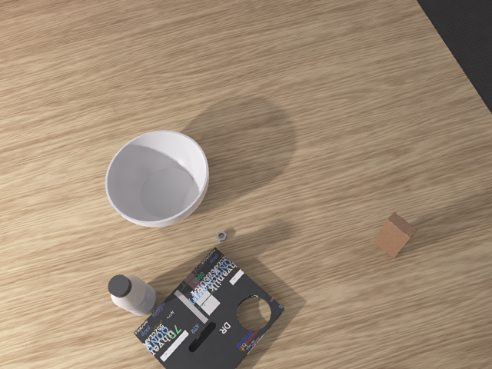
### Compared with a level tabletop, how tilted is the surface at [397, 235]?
approx. 90 deg

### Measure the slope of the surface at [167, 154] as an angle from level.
approx. 53 deg

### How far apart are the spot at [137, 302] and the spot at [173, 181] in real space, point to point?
approx. 247 mm

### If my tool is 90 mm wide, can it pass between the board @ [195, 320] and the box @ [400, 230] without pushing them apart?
yes

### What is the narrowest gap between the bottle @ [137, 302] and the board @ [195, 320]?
approx. 7 mm

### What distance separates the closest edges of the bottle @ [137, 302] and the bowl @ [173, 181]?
approx. 84 mm

